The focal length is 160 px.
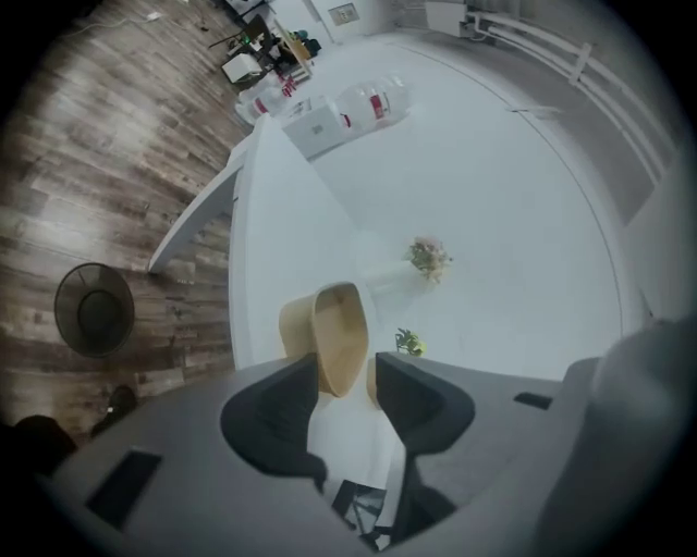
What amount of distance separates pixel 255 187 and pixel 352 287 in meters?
0.188

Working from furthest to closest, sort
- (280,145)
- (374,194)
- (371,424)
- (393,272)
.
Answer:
(374,194)
(393,272)
(371,424)
(280,145)

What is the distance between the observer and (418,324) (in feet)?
2.044

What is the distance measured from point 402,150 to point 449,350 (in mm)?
1033

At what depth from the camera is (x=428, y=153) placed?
2.353 feet

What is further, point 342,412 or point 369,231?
point 369,231

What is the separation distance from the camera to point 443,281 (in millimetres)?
615

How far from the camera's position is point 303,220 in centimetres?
26.4

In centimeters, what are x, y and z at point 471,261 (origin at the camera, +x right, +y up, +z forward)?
(51.1, 6.3, 58.6)

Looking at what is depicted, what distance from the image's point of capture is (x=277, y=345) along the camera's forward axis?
151 mm

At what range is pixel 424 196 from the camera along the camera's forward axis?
695 mm

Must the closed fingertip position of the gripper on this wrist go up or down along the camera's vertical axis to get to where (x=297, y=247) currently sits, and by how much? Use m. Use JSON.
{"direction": "up", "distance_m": 0.096}

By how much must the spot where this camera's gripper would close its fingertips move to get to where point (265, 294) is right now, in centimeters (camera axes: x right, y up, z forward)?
(-8.8, 3.6, 4.3)

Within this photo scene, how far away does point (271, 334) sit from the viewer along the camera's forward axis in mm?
148

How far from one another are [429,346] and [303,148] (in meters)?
1.317

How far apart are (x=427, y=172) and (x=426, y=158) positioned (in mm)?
104

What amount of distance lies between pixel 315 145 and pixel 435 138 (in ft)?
2.418

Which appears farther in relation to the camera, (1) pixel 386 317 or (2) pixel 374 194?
(2) pixel 374 194

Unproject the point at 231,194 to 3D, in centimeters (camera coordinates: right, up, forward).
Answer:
(-23.0, 16.5, 27.0)

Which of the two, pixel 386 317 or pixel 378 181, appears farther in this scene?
pixel 378 181

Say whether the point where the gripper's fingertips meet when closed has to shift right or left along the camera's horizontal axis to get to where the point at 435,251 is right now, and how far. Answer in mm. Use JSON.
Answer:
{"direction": "right", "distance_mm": 282}

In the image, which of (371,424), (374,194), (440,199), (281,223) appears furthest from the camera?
(374,194)

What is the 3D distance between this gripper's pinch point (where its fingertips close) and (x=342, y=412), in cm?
19.9

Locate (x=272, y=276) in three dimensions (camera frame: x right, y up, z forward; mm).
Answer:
(-79, 0, 169)

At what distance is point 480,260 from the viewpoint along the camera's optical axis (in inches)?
22.47

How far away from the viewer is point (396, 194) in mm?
744

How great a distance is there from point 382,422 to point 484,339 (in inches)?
19.36
